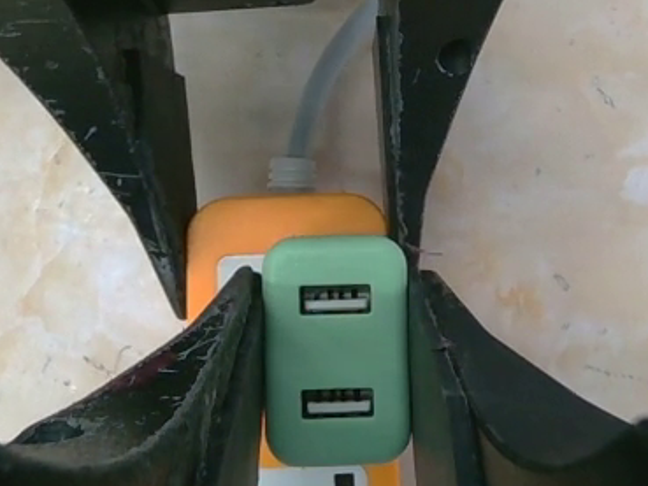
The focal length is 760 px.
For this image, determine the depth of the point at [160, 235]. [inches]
The point at [160, 235] appears at a camera distance of 6.9in.
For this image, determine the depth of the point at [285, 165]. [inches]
The point at [285, 165] appears at a camera distance of 7.8in.
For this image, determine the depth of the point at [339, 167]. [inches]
The point at [339, 167] appears at a camera distance of 9.2in.
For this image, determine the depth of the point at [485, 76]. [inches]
The point at [485, 76] appears at a camera distance of 9.3in.
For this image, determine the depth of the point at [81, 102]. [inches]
The point at [81, 102] appears at a camera distance of 5.8in.
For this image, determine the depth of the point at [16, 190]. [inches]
The point at [16, 190] appears at a camera distance of 9.0in.
